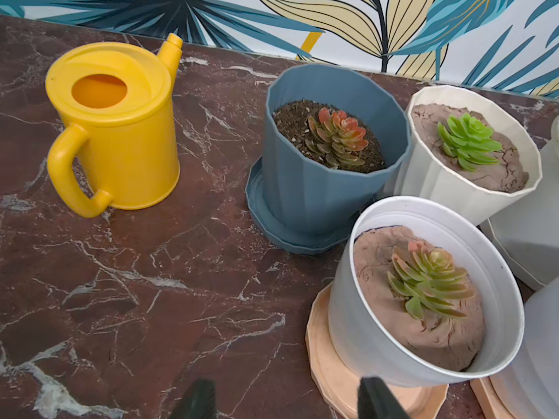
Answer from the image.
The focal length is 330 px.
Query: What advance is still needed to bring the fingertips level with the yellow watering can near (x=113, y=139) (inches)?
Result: Looks like 8.0 in.
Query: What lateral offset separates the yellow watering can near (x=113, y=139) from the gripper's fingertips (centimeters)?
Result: That's 14.0 cm to the left.
